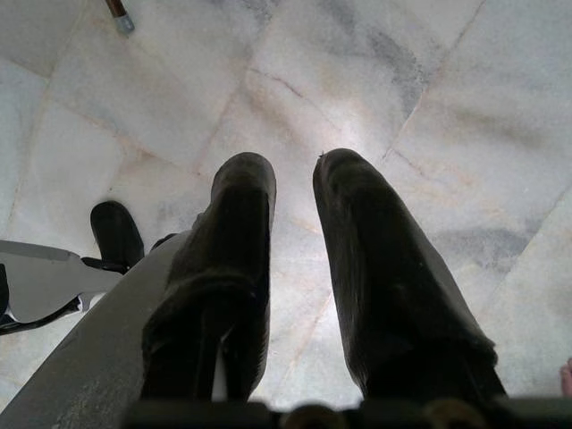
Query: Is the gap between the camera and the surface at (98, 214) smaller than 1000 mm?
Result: yes
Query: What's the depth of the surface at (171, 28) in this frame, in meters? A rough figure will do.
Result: 0.59 m
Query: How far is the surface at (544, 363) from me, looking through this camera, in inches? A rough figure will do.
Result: 27 in
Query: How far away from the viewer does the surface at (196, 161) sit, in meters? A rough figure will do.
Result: 0.62 m
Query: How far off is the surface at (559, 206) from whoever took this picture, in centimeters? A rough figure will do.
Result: 66 cm
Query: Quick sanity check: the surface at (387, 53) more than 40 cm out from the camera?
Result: yes
